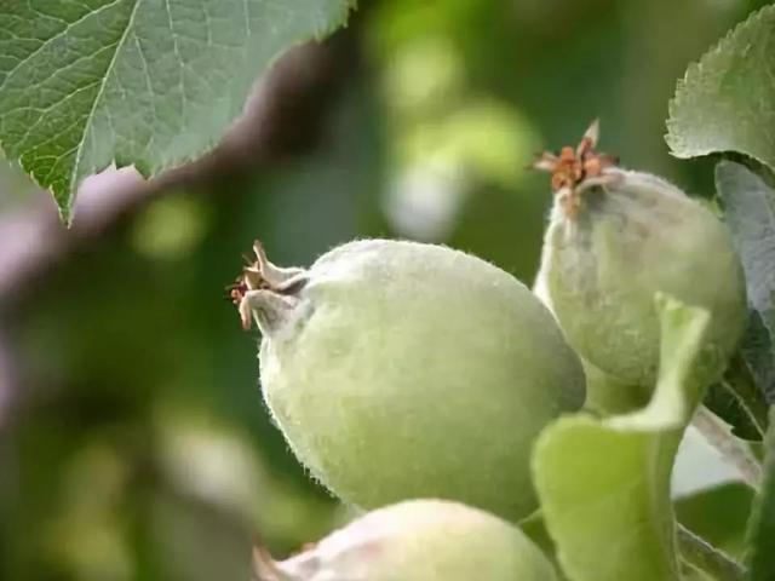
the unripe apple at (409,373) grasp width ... 0.024 meters
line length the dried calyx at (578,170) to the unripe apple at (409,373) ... 0.027 meters
